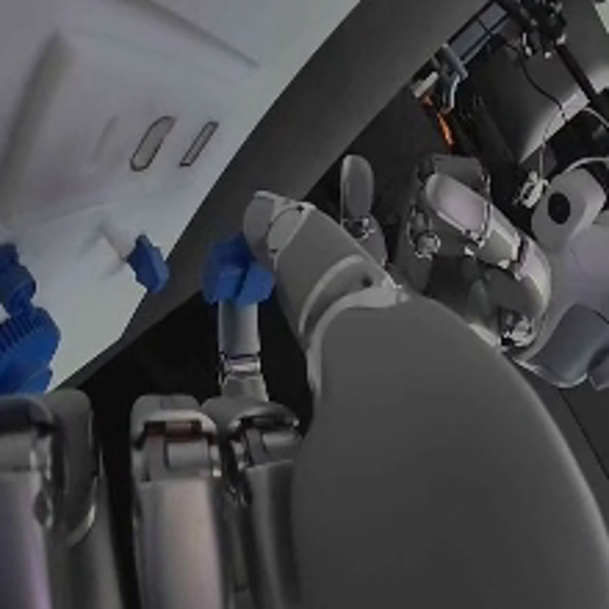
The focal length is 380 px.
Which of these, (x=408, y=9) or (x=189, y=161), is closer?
(x=189, y=161)

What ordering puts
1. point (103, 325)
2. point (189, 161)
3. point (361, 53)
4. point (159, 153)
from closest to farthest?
point (159, 153), point (189, 161), point (103, 325), point (361, 53)

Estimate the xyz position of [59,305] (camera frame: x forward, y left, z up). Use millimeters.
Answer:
(173, 129, 2)

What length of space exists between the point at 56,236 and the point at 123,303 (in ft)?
0.450

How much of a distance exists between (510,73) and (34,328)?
1626mm

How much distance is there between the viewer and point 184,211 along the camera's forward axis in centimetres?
24.3

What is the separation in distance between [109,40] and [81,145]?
2.8cm

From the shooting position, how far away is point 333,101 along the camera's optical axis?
35.9 cm

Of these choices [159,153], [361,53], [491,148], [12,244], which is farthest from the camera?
[491,148]

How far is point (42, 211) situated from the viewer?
4.12 inches

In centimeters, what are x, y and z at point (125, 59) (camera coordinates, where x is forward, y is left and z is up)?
(9.6, 5.3, 5.9)

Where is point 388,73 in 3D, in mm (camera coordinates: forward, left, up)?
(454, -108, 248)

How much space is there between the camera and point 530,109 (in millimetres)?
1234

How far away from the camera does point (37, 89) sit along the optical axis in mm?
78

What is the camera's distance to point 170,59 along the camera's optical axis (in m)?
0.115

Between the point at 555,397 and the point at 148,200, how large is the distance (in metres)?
2.230

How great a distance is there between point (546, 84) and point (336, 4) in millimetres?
1468

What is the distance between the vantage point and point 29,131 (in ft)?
0.270

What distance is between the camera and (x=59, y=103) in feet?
0.271

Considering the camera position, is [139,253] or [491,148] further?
[491,148]

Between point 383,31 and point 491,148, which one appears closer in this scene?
point 383,31

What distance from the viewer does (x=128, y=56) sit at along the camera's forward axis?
97 mm

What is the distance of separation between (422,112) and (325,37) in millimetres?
1218
